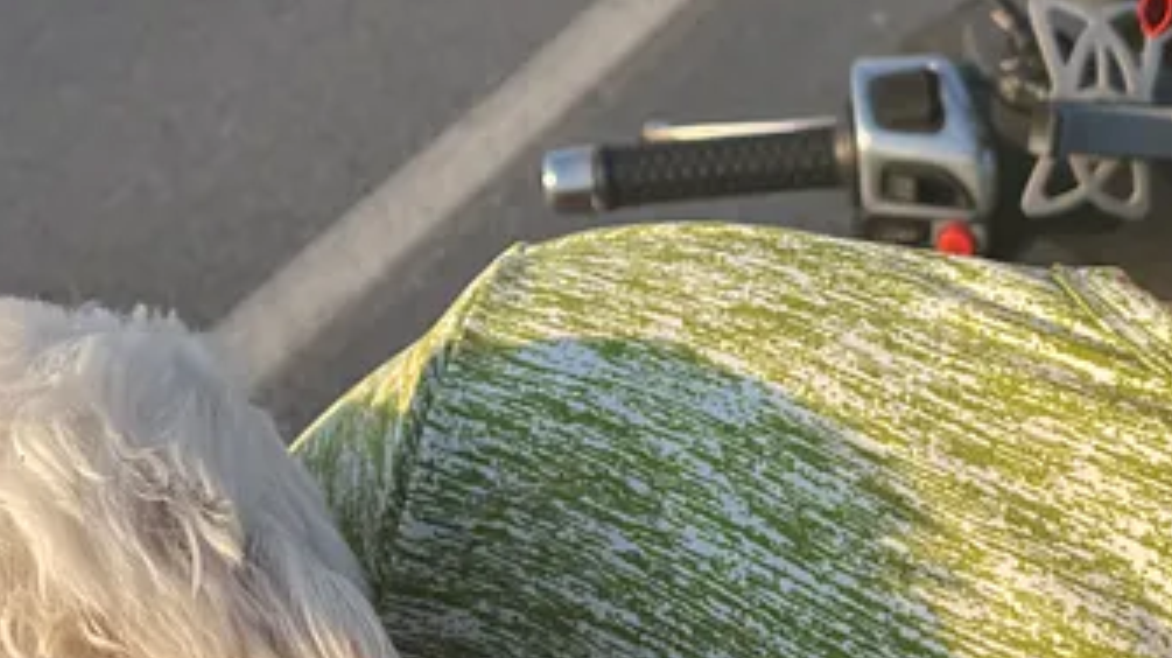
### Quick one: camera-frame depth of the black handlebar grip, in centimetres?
102.7 centimetres

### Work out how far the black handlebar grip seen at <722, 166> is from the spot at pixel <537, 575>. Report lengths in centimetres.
31.5 centimetres

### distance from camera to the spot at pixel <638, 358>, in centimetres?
74.7 centimetres

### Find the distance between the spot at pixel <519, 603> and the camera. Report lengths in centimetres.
74.8 centimetres

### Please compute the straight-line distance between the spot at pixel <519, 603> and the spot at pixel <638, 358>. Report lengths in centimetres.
7.3 centimetres

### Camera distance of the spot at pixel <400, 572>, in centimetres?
77.1 centimetres

